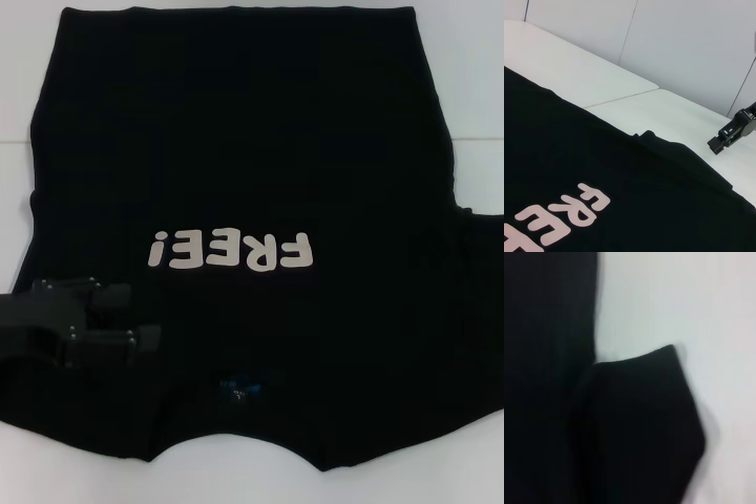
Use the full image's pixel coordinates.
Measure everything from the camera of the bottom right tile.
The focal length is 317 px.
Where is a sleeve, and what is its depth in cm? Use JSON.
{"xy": [642, 420], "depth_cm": 24.1}
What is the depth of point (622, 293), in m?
0.288
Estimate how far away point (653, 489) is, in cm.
22.3
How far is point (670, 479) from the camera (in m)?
0.219
